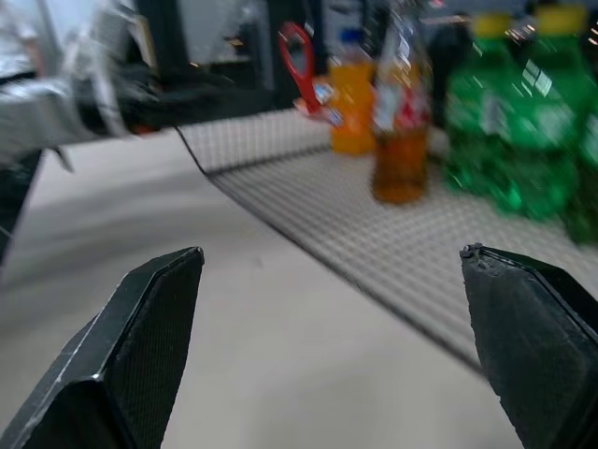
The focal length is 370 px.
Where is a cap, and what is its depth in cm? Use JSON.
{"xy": [492, 23], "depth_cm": 30.7}
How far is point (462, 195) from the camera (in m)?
0.364
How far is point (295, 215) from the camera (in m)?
0.348
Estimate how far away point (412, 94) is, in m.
0.319
